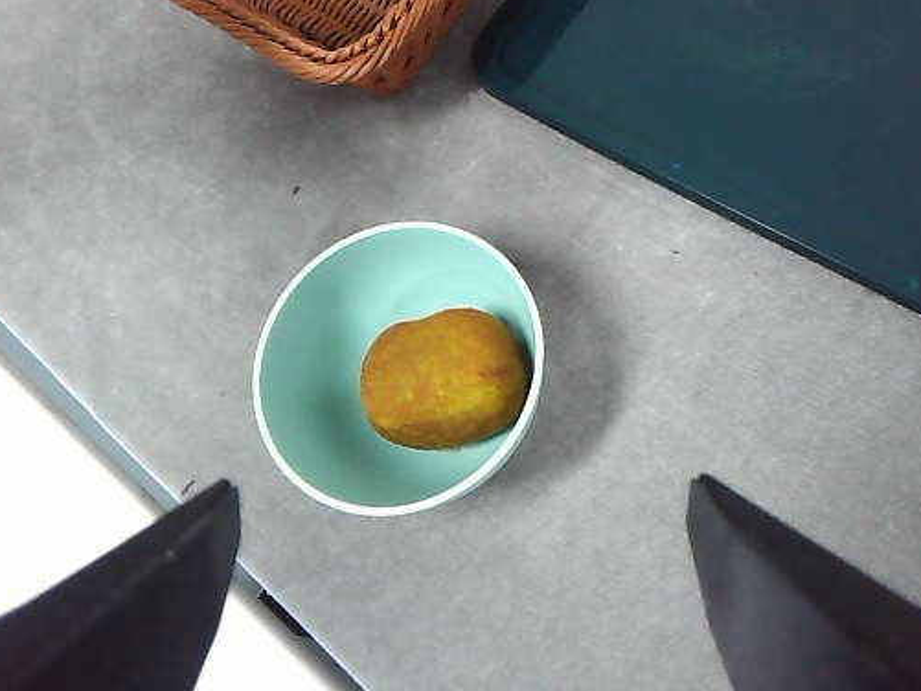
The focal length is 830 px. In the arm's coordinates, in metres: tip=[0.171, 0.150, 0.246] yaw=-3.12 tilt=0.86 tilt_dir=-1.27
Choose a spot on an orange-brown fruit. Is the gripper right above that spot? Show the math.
Orange-brown fruit: pixel (442, 383)
Going straight down, the gripper lands at: (639, 625)
Offset right in the picture ≈ -0.064 m
Offset up in the picture ≈ 0.085 m
Picture right, in the arm's axes = (cos(yaw), sin(yaw)) = (cos(-3.12), sin(-3.12)) = (-1.000, -0.022)
Picture up, in the arm's axes = (-sin(yaw), cos(yaw)) = (0.022, -1.000)
Move = offset right × picture right + offset up × picture up = -0.064 × (-1.000, -0.022) + 0.085 × (0.022, -1.000) = (0.066, -0.084) m
Target = tip + move = (0.171, 0.150) + (0.066, -0.084) = (0.237, 0.066) m
Length of the move = √(0.066² + (-0.084)²) = 0.107 m
Lined up (within 0.02 m)? 0.107 ≥ 0.02, so no
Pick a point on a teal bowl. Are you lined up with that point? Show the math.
Teal bowl: pixel (394, 272)
Going straight down, the gripper lands at: (639, 625)
Offset right in the picture ≈ -0.092 m
Offset up in the picture ≈ 0.146 m
Picture right, in the arm's axes = (cos(yaw), sin(yaw)) = (cos(-3.12), sin(-3.12)) = (-1.000, -0.022)
Picture up, in the arm's axes = (-sin(yaw), cos(yaw)) = (0.022, -1.000)
Move = offset right × picture right + offset up × picture up = -0.092 × (-1.000, -0.022) + 0.146 × (0.022, -1.000) = (0.095, -0.144) m
Target = tip + move = (0.171, 0.150) + (0.095, -0.144) = (0.266, 0.006) m
Length of the move = √(0.095² + (-0.144)²) = 0.173 m
Lined up (within 0.02 m)? 0.173 ≥ 0.02, so no
